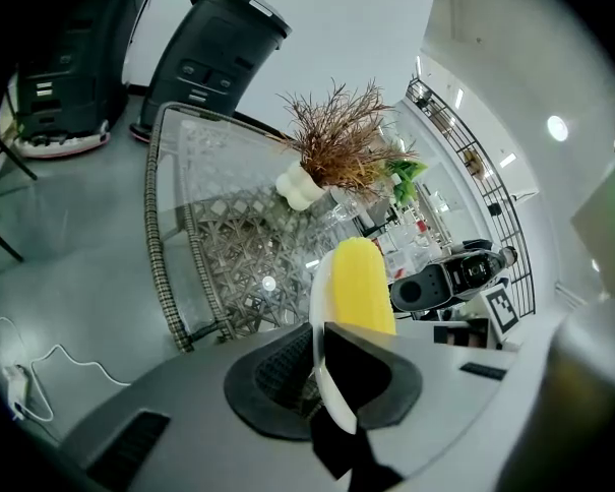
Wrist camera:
pixel [194, 309] camera distance = 14.3 centimeters.
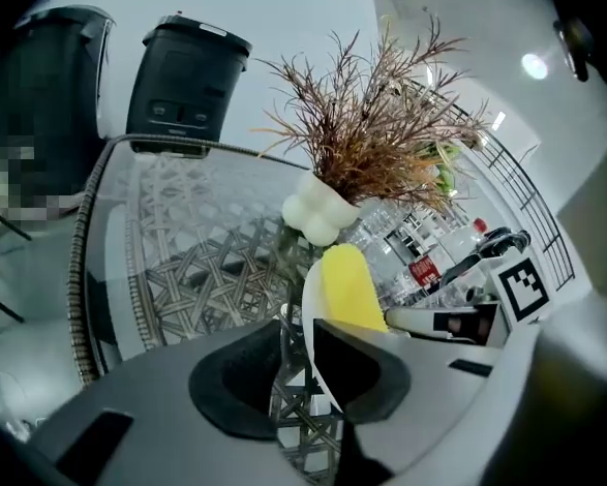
pixel [289, 281] camera distance = 17.8 centimeters.
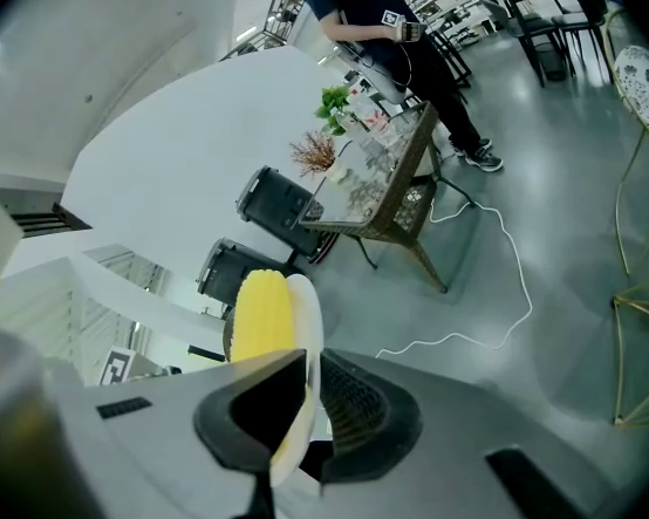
pixel [254, 268] camera distance = 163.0 centimeters.
